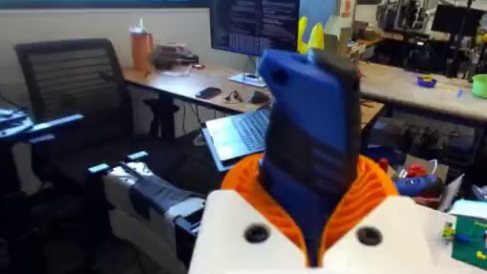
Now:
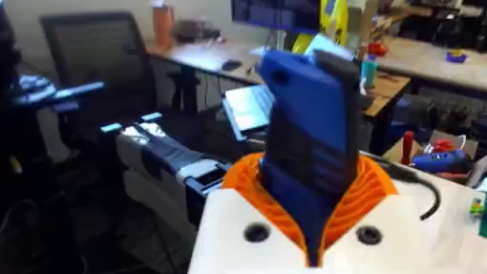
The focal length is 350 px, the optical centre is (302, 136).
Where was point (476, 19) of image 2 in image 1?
[445, 43]
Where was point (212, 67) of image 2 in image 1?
[190, 94]
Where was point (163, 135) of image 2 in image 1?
[150, 173]
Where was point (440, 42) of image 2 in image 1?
[411, 67]
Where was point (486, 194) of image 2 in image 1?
[457, 217]
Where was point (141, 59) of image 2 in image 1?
[119, 87]
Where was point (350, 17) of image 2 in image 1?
[327, 44]
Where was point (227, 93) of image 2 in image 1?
[207, 122]
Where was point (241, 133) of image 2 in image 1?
[222, 163]
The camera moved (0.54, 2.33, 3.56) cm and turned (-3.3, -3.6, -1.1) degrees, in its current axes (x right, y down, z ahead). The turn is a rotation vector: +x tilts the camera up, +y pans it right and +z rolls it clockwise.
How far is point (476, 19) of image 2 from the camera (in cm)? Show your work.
Same point in image 1: (445, 43)
Lens distortion: small
Corrected for the turn = (445, 43) rotated by (3.3, 3.6, 1.1) degrees = (476, 21)
Shift in y = 21 - 19 = 2 px, too small to triangulate
Depth by eye ~ 413.4 cm
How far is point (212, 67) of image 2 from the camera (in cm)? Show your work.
Same point in image 1: (190, 94)
Lens distortion: small
Corrected for the turn = (190, 94) rotated by (3.3, 3.6, 1.1) degrees = (214, 72)
Shift in y = 72 - 67 = 5 px, too small to triangulate
Depth by eye ~ 176.8 cm
